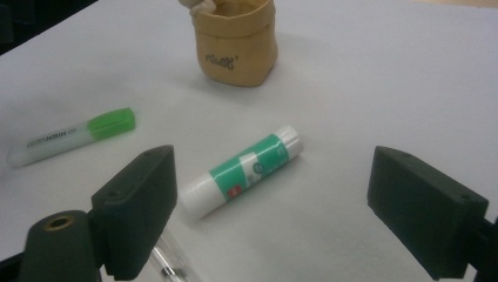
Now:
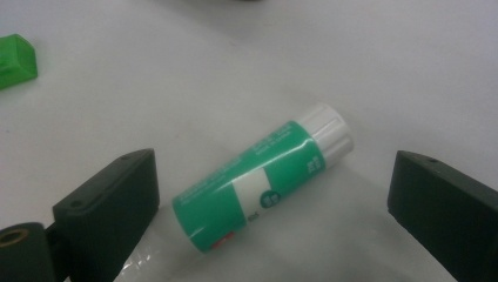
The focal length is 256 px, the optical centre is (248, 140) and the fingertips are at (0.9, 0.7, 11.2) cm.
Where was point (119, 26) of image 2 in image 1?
[180, 102]
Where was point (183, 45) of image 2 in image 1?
[215, 109]
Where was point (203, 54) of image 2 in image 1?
[226, 113]
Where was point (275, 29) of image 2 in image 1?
[266, 99]
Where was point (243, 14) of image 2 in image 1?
[249, 93]
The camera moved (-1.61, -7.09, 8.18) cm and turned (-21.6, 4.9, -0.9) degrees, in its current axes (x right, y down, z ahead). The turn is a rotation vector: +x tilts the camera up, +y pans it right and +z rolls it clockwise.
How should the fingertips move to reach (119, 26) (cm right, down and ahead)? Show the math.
Same point in image 1: (180, 102)
Lens distortion: small
With the camera's turn undone = (180, 102) rotated by (21.6, -4.9, 0.9) degrees = (145, -13)
Disparity in y = -13 - 26 = -39 px
Pixels from centre = -13 - 140 = -153 px
Depth = (focal length * move down - pixels from centre * move ahead) / disparity = (256 * (-7.09) - (-153) * 8.18) / (-39) = (-1815.04 - (-1251.54)) / (-39) = -563.5 / (-39) = 14.4 cm
Right of the camera = (x - centre x) * depth / focal length = (119 - 248) * 14.4 / 256 = -7.3 cm
Down from the camera = (y - centre y) * depth / focal length = (26 - 140) * 14.4 / 256 = -6.4 cm
From the fingertips = (right, down, depth) - fingertips = (-7.3, -6.4, 14.4) - (0.9, 0.7, 11.2) = (-8.2, -7.1, 3.2) cm
Is that point where the fingertips would close? no
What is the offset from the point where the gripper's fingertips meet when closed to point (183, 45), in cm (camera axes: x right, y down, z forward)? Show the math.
Same point in image 1: (215, 109)
Lens distortion: small
With the camera's turn undone = (215, 109) rotated by (21.6, -4.9, 0.9) degrees = (188, -1)
Disparity in y = -1 - 45 = -46 px
Pixels from centre = -1 - 140 = -141 px
Depth = (focal length * move down - pixels from centre * move ahead) / disparity = (256 * (-7.09) - (-141) * 8.18) / (-46) = (-1815.04 - (-1153.38)) / (-46) = -661.66 / (-46) = 14.4 cm
Right of the camera = (x - centre x) * depth / focal length = (183 - 248) * 14.4 / 256 = -3.7 cm
Down from the camera = (y - centre y) * depth / focal length = (45 - 140) * 14.4 / 256 = -5.3 cm
From the fingertips = (right, down, depth) - fingertips = (-3.7, -5.3, 14.4) - (0.9, 0.7, 11.2) = (-4.6, -6.0, 3.2) cm
Is that point where the fingertips would close? no
